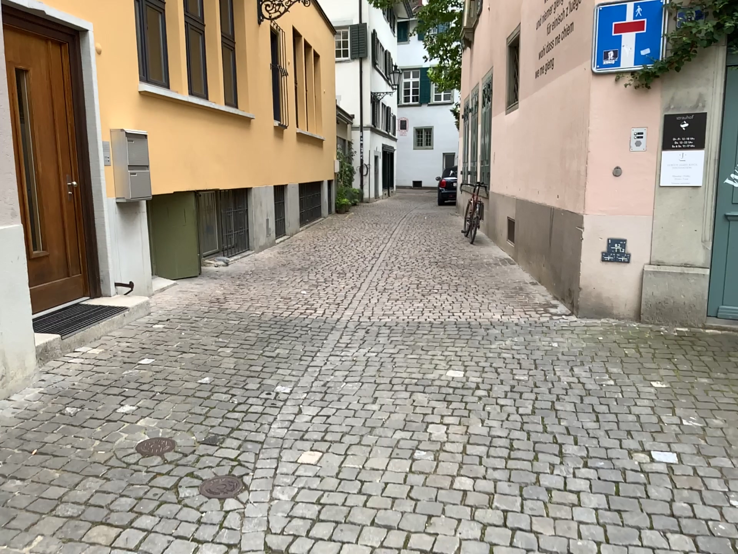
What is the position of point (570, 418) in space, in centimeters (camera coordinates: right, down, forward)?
(114, 77, 336)

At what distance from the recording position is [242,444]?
3148 millimetres

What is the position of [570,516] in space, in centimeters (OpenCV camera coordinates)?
(84, 96, 247)

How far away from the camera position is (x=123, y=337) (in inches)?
189

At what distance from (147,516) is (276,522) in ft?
1.73

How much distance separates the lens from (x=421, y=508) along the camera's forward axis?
2.55m

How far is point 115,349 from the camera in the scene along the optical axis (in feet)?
14.8

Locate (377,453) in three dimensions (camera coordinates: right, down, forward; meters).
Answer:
(0.07, 0.87, 3.04)

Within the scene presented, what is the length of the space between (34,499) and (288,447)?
3.74 ft

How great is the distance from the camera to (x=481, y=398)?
370cm

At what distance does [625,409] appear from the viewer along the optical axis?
344 centimetres

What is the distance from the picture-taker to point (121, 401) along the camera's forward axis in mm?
3615

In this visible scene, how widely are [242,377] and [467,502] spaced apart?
198cm

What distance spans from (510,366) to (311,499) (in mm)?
2058

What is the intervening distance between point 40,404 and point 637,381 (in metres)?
3.58

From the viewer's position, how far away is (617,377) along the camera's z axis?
3.93m

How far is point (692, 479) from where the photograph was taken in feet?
8.94
